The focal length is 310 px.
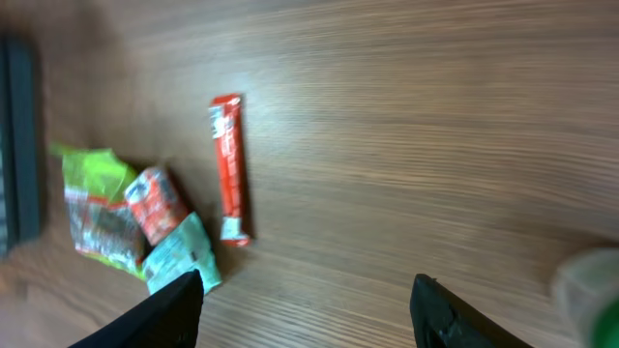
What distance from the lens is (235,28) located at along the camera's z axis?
311 mm

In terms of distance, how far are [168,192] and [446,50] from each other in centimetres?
30.1

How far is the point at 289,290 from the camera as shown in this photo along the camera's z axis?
1.018ft

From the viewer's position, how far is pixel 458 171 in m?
0.236

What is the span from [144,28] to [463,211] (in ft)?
1.282

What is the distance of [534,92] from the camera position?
8.36 inches

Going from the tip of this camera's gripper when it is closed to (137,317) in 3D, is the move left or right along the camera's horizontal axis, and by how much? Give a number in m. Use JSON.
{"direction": "left", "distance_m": 0.035}

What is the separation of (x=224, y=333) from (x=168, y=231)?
132 millimetres

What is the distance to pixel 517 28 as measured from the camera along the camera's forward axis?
0.213 meters

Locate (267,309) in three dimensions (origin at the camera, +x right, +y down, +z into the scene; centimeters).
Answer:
(-4.0, 14.2, 32.4)

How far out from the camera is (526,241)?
0.727 feet

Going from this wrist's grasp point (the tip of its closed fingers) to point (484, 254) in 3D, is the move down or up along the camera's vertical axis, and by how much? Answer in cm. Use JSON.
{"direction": "down", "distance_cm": 2.7}

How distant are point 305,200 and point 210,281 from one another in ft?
0.423

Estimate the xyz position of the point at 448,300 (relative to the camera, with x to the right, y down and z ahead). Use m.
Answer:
(0.033, 0.030, 0.073)

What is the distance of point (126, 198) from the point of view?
1.157 ft

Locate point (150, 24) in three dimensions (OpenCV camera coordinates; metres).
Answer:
(-0.182, -0.173, 0.362)

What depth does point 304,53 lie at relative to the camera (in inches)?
11.11

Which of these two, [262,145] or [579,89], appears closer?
[579,89]

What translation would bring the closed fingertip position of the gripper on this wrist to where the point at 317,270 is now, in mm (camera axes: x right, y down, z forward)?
(11, 57, 200)

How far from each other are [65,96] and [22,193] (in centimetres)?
17.0

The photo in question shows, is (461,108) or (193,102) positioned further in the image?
(193,102)

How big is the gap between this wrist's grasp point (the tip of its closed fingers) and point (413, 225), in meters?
0.182

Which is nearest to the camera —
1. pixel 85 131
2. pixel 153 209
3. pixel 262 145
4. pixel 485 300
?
pixel 485 300

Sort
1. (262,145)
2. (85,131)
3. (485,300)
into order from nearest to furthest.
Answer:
1. (485,300)
2. (262,145)
3. (85,131)

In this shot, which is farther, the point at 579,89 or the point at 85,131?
the point at 85,131

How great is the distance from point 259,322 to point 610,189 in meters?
0.314

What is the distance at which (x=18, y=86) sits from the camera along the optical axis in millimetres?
463
